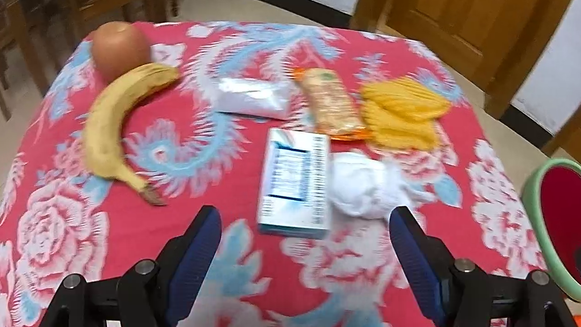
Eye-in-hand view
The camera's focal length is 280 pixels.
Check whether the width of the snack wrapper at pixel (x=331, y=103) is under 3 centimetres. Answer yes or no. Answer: No.
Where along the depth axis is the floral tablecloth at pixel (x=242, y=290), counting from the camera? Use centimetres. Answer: It's about 16.6 centimetres away.
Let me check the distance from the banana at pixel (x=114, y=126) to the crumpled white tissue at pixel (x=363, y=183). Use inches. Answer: About 8.3 inches apart.
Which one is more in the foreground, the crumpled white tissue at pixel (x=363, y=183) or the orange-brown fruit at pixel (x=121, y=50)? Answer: It looks like the crumpled white tissue is nearer.
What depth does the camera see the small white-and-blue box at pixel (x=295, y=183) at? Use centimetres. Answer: Depth: 20.7 centimetres.
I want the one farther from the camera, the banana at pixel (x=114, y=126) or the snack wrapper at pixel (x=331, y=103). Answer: Looks like the snack wrapper.
